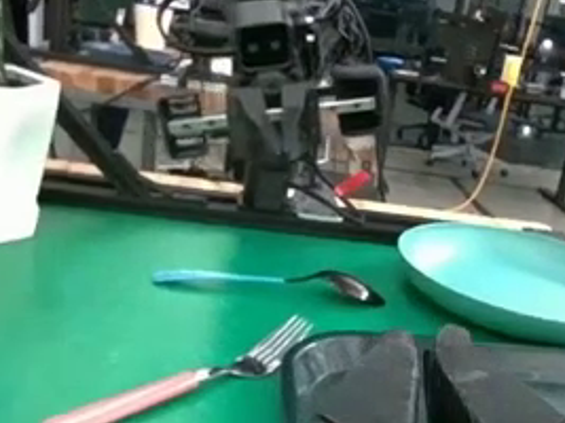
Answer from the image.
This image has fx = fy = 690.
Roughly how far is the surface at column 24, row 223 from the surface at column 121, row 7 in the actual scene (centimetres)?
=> 249.8 cm
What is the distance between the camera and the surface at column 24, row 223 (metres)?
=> 0.648 m
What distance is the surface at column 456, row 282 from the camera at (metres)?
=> 0.670 m
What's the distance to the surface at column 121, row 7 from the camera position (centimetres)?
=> 296.1 cm
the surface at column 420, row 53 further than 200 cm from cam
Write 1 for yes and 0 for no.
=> 1
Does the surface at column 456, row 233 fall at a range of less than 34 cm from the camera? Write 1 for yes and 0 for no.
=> 0
